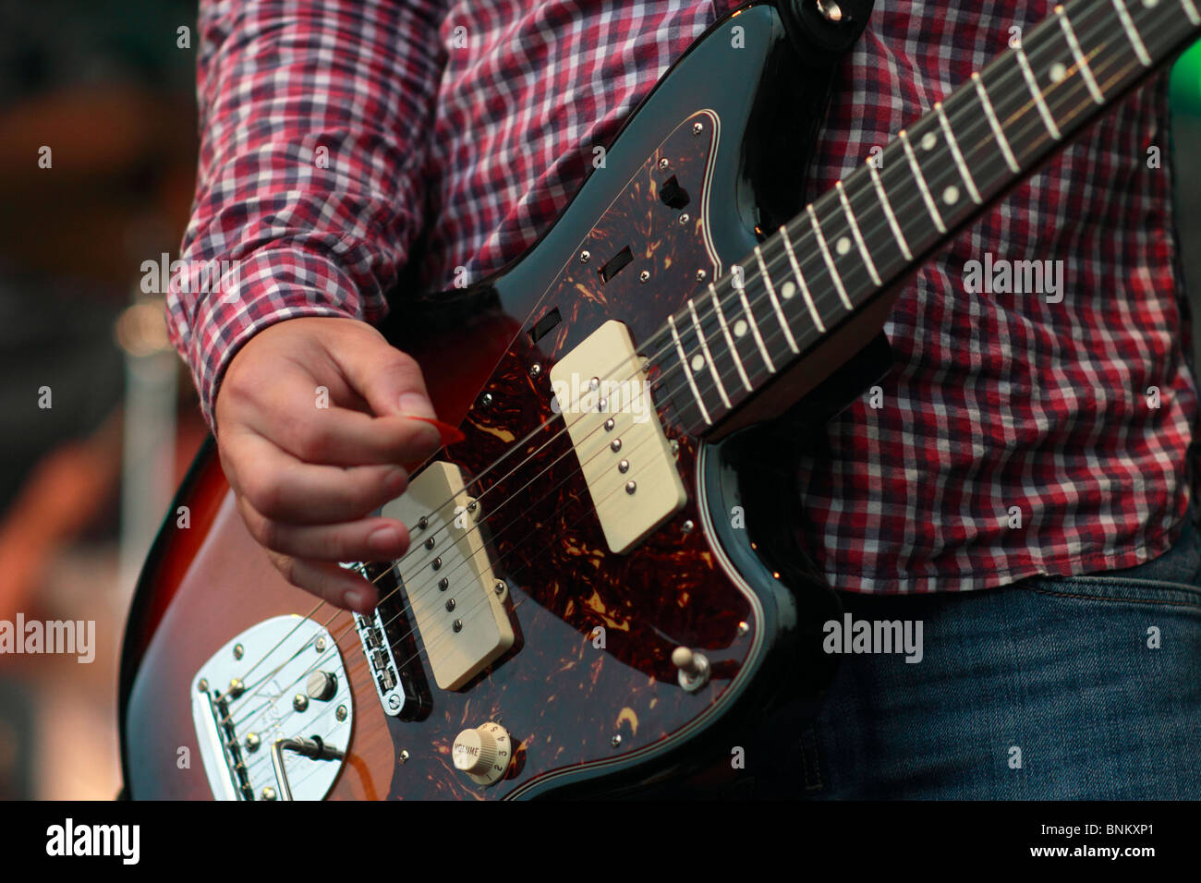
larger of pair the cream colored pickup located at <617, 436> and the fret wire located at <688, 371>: the cream colored pickup
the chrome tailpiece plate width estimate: 8.1 centimeters
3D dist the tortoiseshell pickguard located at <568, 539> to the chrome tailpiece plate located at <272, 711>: 20.3 centimeters
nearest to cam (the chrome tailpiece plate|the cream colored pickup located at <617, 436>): the cream colored pickup
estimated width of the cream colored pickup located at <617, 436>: 3.9 centimeters
